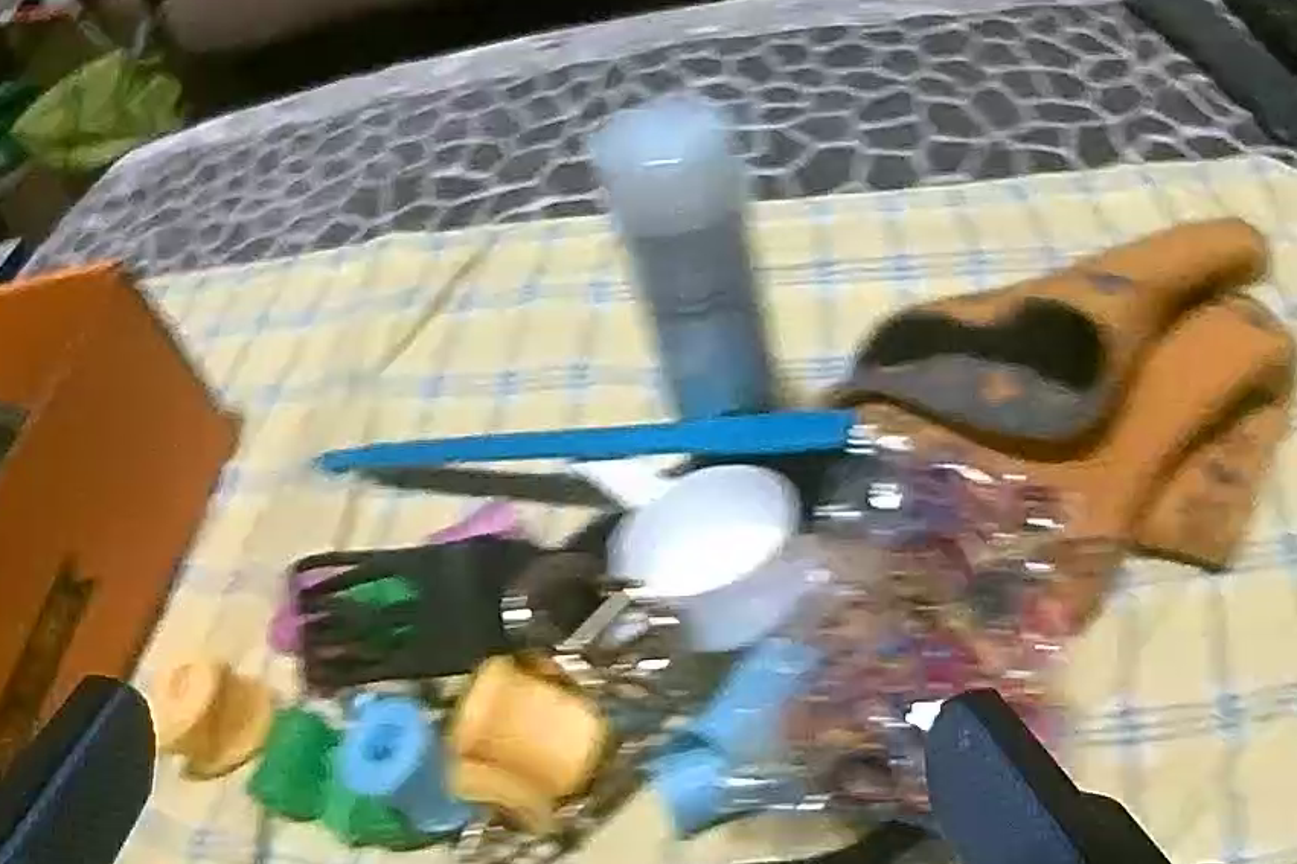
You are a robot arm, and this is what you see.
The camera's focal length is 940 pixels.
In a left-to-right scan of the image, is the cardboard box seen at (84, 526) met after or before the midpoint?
before

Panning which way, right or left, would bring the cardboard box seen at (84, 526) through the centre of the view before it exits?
left

